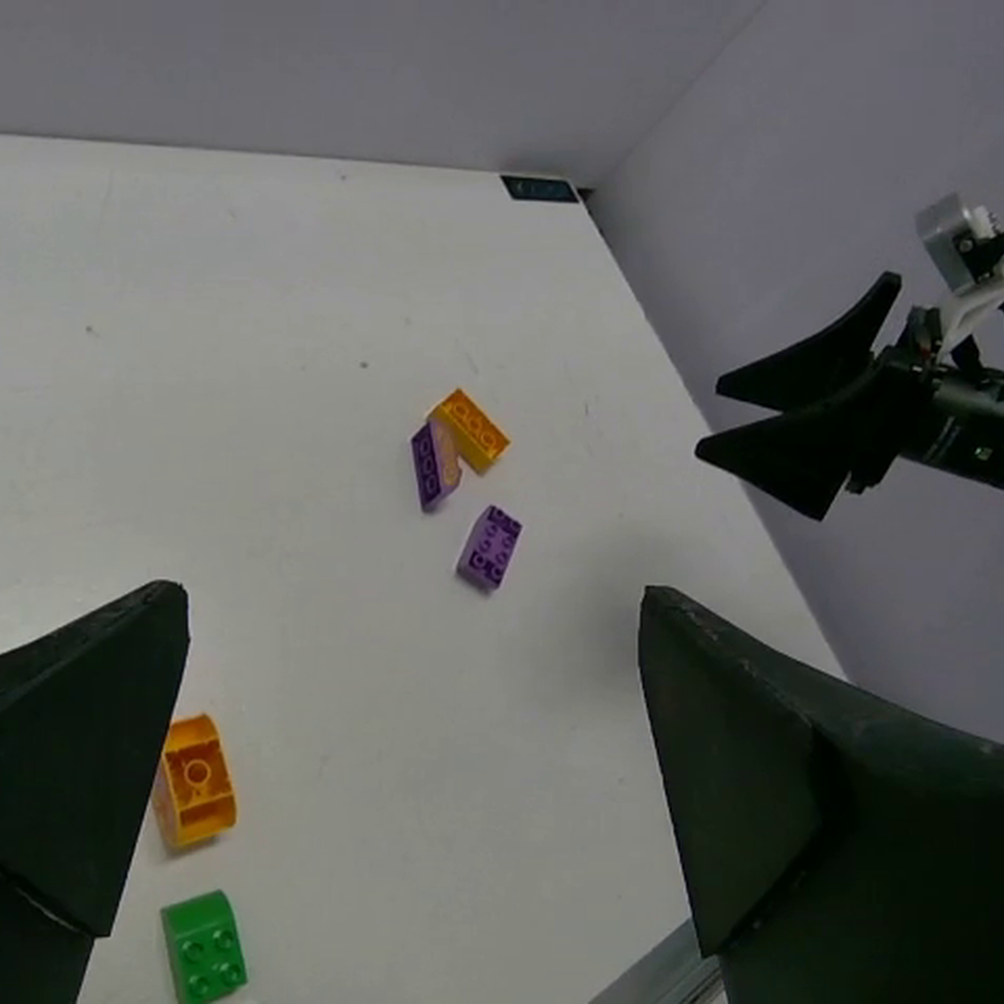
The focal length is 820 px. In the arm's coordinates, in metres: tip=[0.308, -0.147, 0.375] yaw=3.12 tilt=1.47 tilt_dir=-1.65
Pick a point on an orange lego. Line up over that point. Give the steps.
Orange lego: at (195, 779)
Going straight down, the gripper lands at: (69, 870)
Error right in the image ≈ 0.048 m
Error up in the image ≈ 0.046 m
Image right, in the arm's axes = (cos(yaw), sin(yaw)) = (cos(3.12), sin(3.12)) = (-1.000, 0.022)
Image up, in the arm's axes = (-sin(yaw), cos(yaw)) = (-0.022, -1.000)
Move = error right × image right + error up × image up = 0.048 × (-1.000, 0.022) + 0.046 × (-0.022, -1.000) = (-0.049, -0.045) m
New position = tip + move = (0.308, -0.147) + (-0.049, -0.045) = (0.259, -0.192) m
Distance to move = √((-0.049)² + (-0.045)²) = 0.067 m
Lined up to begin with (within 0.02 m)? 0.067 ≥ 0.02, so no
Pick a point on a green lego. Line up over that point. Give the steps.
Green lego: at (206, 946)
Going straight down, the gripper lands at: (69, 870)
Error right in the image ≈ 0.071 m
Error up in the image ≈ -0.031 m
Image right, in the arm's axes = (cos(yaw), sin(yaw)) = (cos(3.12), sin(3.12)) = (-1.000, 0.022)
Image up, in the arm's axes = (-sin(yaw), cos(yaw)) = (-0.022, -1.000)
Move = error right × image right + error up × image up = 0.071 × (-1.000, 0.022) + (-0.031) × (-0.022, -1.000) = (-0.070, 0.033) m
New position = tip + move = (0.308, -0.147) + (-0.070, 0.033) = (0.238, -0.114) m
Distance to move = √((-0.070)² + 0.033²) = 0.077 m
Lined up to begin with (within 0.02 m)? 0.077 ≥ 0.02, so no
